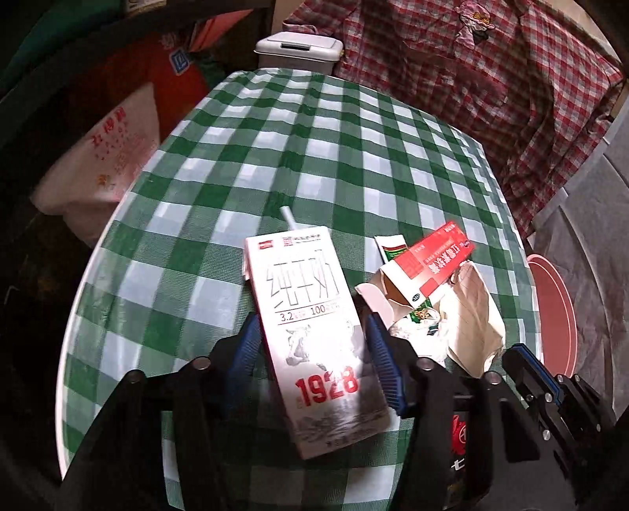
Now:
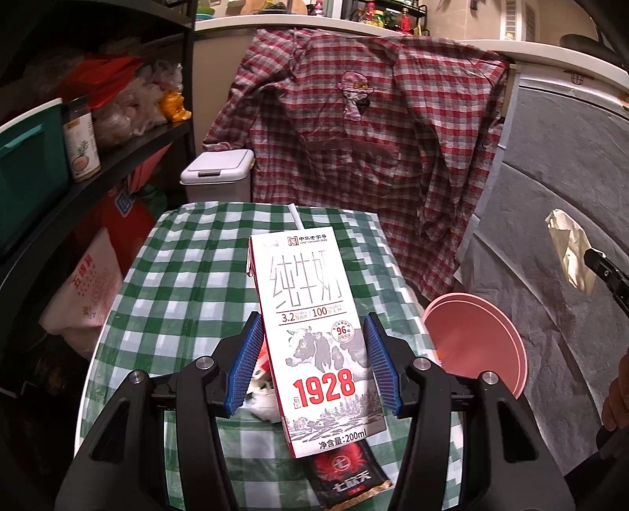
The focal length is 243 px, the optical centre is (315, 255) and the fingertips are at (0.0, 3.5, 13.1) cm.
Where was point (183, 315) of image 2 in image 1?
[268, 186]
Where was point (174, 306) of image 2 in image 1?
[251, 172]
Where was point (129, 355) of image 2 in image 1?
[161, 241]
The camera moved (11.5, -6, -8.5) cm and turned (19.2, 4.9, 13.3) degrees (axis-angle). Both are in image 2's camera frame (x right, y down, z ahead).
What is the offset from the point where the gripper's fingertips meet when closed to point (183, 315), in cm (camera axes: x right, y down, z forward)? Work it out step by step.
Match in image 1: (268, 186)
Lens distortion: too large to triangulate
Estimated depth ≈ 28.4 cm
Right of the camera ≈ -17.6 cm
Down from the camera ≈ 8.0 cm
Offset = (right, down, depth) - fingertips = (-17.6, 8.0, 28.4) - (0.0, 3.5, 13.1) = (-17.6, 4.5, 15.3) cm
Between the fingers? no
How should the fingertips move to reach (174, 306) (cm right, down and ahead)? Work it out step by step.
Match in image 1: (251, 172)
Lens distortion: too large to triangulate
Estimated depth ≈ 29.1 cm
Right of the camera ≈ -19.6 cm
Down from the camera ≈ 7.1 cm
Offset = (right, down, depth) - fingertips = (-19.6, 7.1, 29.1) - (0.0, 3.5, 13.1) = (-19.6, 3.6, 16.0) cm
Between the fingers? no
